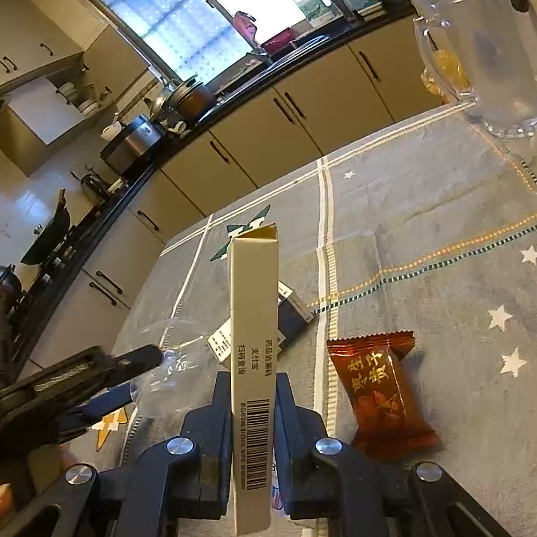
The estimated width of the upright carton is 1.2 centimetres.
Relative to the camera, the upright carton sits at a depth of 8.7 centimetres.
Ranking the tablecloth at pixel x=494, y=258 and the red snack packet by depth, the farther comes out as the tablecloth.
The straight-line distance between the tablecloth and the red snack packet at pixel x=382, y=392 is 12.8 centimetres.
